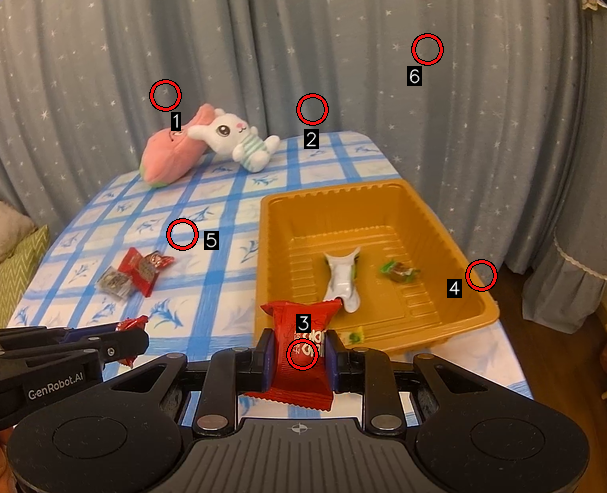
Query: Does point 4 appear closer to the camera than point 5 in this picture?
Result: No
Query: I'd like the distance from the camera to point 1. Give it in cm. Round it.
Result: 77 cm
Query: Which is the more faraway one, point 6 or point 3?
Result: Point 6
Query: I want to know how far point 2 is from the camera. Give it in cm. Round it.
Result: 81 cm
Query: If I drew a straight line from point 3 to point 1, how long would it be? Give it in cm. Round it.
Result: 93 cm
